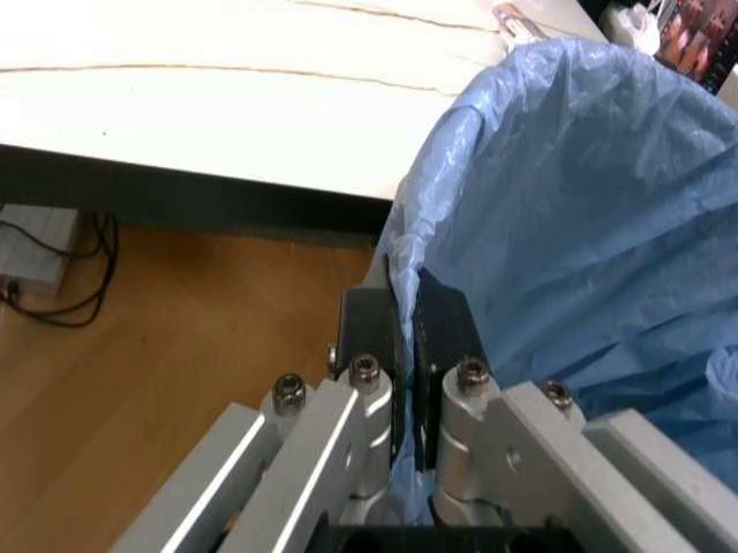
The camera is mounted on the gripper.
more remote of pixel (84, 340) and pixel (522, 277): pixel (84, 340)
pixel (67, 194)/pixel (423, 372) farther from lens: pixel (67, 194)
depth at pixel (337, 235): 23.6 cm
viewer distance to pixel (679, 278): 18.9 cm
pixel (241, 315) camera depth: 101.5 cm
